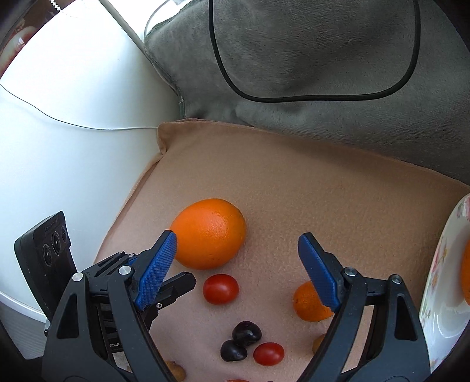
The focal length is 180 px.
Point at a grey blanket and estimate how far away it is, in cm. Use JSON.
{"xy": [279, 48], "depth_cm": 10.9}
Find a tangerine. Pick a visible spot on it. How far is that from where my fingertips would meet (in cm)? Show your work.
Where the fingertips would meet: pixel (237, 235), depth ~ 12.9 cm
Tangerine: pixel (209, 228), depth ~ 14.3 cm
Ahead = object depth - fingertip depth = 14.3 - 12.9 = 1.4 cm
Right of the fingertips ~ -2.3 cm
Down from the fingertips ~ -0.2 cm
Distance = sqrt(ahead**2 + right**2 + down**2) = sqrt(1.4**2 + (-2.3)**2 + (-0.2)**2) = 2.7 cm
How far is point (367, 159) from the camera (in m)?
0.146
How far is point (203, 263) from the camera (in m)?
0.145
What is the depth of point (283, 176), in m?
0.189
